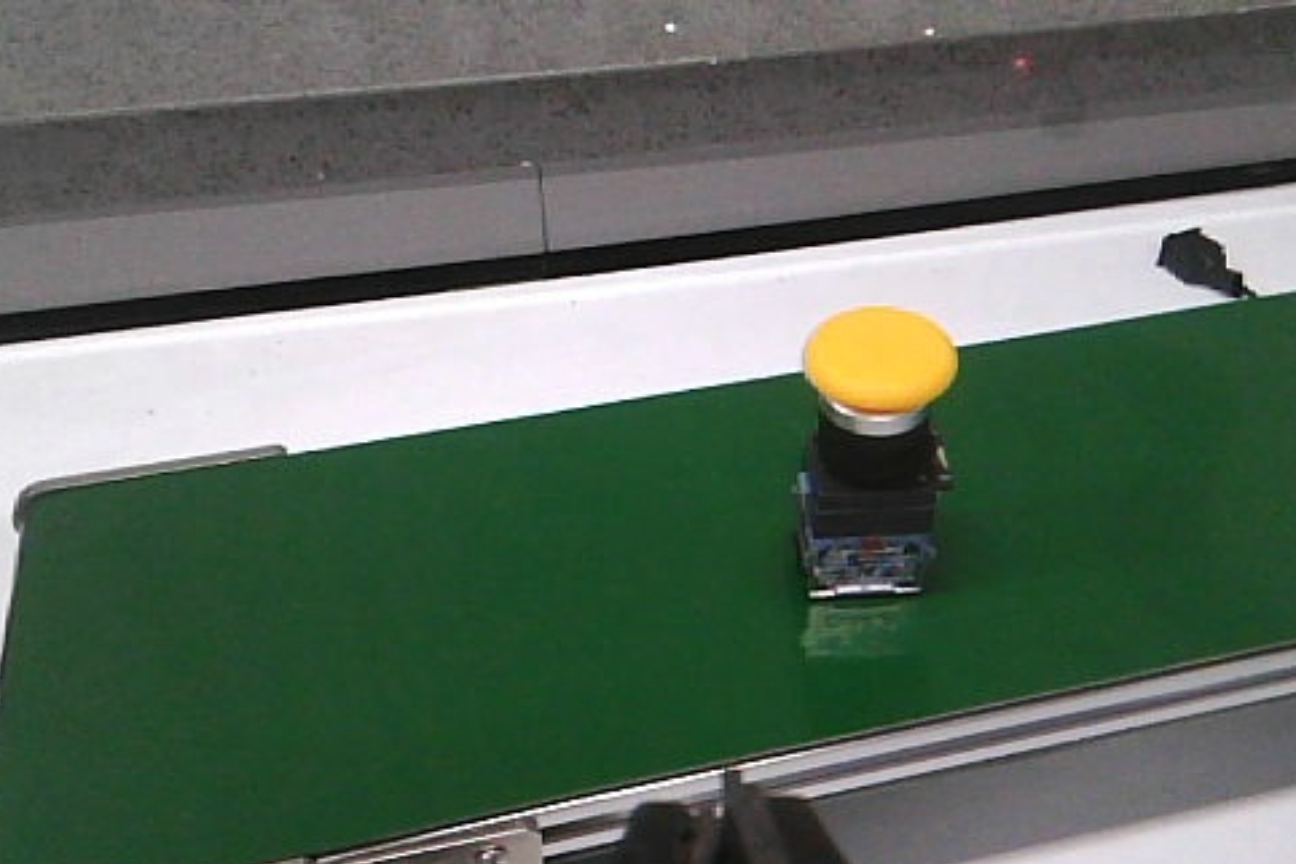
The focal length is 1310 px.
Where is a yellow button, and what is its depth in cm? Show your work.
Position in the image: (881, 360)
Endpoints: (806, 359), (956, 359)
Size in the image = 956 - 806 = 150 px
Actual size: about 3.6 cm
Depth = focal length * actual size / size in the image = 1310 * 3.6 / 150 = 31.4 cm
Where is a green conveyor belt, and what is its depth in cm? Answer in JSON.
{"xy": [272, 658], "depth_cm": 34.9}
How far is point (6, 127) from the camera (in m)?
0.493
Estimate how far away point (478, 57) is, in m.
0.534
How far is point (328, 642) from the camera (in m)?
0.353
